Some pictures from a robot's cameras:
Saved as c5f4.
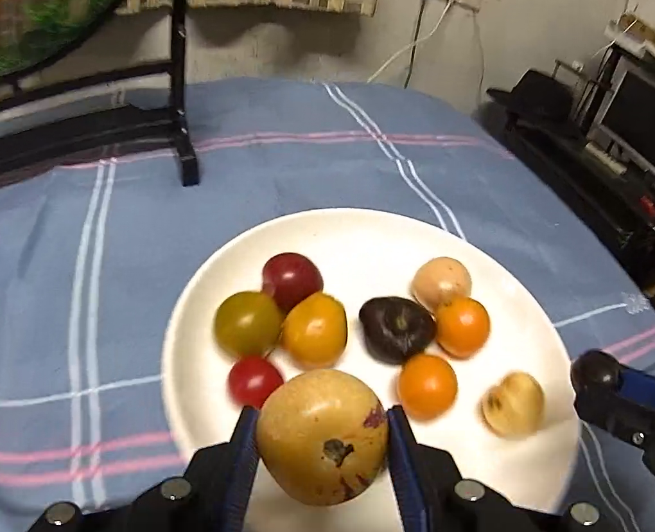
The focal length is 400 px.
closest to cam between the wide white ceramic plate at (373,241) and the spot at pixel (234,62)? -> Should be the wide white ceramic plate at (373,241).
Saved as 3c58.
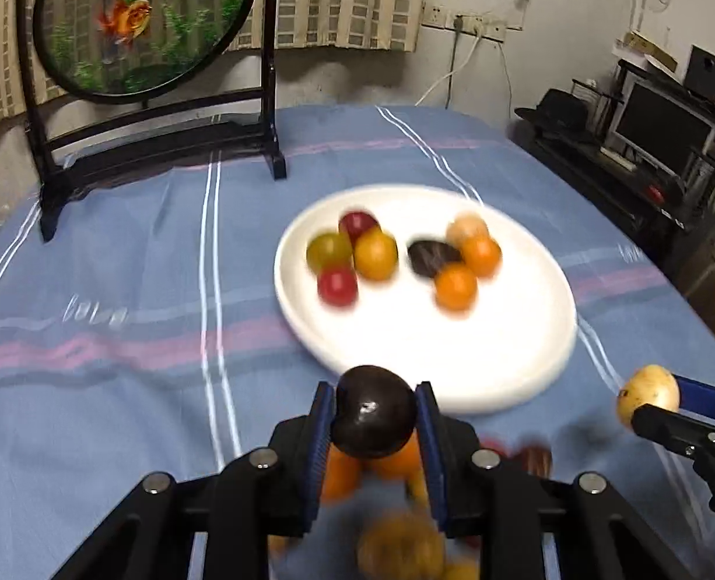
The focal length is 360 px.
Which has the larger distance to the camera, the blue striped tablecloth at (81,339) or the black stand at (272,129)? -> My answer is the black stand.
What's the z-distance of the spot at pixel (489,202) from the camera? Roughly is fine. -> 41 cm from the camera.
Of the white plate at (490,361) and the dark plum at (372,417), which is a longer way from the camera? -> The white plate, it's more distant.
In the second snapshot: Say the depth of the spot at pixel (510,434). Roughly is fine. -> 22 cm, roughly.
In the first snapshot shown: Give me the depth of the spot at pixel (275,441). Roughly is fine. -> It's about 11 cm away.
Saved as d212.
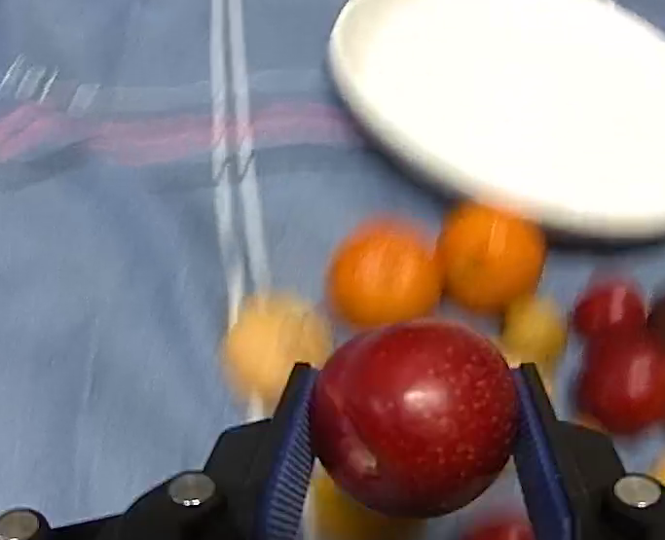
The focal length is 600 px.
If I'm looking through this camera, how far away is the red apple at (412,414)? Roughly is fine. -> I'd say 10 cm.
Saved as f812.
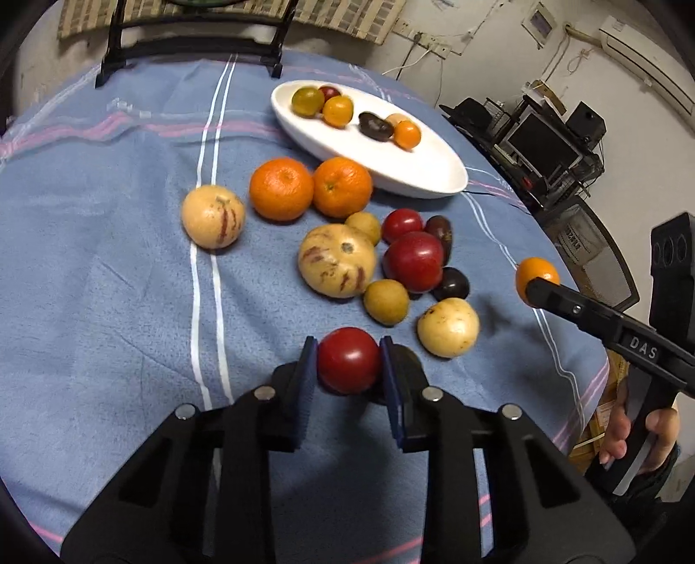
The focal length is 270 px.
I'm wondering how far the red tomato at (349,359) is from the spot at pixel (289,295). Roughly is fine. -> I get 6 cm.
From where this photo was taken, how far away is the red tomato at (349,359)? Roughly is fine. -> I'd estimate 11 cm.
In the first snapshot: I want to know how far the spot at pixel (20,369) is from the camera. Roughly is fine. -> The camera is 19 cm from the spot at pixel (20,369).
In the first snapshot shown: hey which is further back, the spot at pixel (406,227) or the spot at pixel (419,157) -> It's the spot at pixel (419,157).
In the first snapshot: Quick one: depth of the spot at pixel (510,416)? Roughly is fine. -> Maybe 20 cm.
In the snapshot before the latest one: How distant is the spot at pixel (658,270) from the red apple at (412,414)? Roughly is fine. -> It's about 23 cm.
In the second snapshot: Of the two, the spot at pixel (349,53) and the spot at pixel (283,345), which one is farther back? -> The spot at pixel (349,53), it's more distant.
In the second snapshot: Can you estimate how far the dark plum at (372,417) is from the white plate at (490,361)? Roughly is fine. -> Best guess: 18 cm.
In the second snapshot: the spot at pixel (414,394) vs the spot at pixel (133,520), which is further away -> The more distant is the spot at pixel (414,394).
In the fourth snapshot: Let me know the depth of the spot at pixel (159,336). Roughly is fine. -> The depth is 10 cm.
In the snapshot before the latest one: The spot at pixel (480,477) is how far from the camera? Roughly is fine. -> Roughly 10 cm from the viewpoint.
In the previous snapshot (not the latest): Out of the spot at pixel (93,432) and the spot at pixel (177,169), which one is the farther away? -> That's the spot at pixel (177,169).
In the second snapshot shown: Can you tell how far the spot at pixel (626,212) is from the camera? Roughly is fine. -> I'd estimate 81 cm.
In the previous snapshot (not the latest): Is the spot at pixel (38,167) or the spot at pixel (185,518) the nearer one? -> Going with the spot at pixel (185,518).
